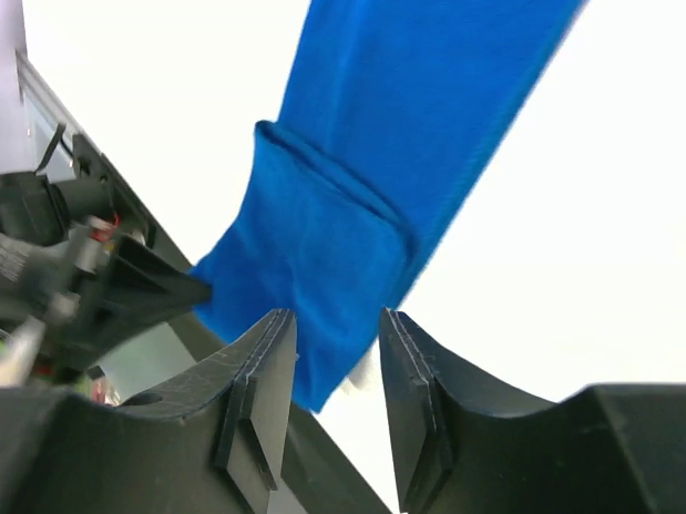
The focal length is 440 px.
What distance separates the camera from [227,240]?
1.242 feet

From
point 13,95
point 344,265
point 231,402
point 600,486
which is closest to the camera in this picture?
point 600,486

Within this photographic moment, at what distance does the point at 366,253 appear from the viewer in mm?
296

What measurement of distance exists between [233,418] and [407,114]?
0.221 meters

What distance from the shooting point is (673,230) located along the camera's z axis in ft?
0.614

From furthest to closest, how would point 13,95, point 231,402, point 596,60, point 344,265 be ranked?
point 13,95 > point 344,265 > point 596,60 > point 231,402

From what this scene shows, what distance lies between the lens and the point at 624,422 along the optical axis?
32 mm

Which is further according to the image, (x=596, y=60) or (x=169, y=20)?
(x=169, y=20)

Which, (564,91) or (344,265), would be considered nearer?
(564,91)

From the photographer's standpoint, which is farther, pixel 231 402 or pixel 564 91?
pixel 564 91

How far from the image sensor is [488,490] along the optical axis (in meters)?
0.053

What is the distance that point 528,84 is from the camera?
0.207 m

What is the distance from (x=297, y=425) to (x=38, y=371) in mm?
265

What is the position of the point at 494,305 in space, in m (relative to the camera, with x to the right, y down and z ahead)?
(0.088, 0.028, 0.253)

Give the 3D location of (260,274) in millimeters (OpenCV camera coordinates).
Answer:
(-68, 14, 363)

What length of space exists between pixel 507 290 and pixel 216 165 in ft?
0.893

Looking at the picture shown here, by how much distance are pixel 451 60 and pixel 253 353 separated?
0.193m

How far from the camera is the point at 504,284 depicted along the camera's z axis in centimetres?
24.5

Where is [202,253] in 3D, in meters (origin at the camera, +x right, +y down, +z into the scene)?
(-0.148, -0.004, 0.456)

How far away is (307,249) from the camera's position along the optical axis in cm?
33.4

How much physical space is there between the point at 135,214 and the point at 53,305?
32.3cm

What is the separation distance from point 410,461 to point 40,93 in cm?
76.1

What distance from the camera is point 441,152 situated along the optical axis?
0.244m
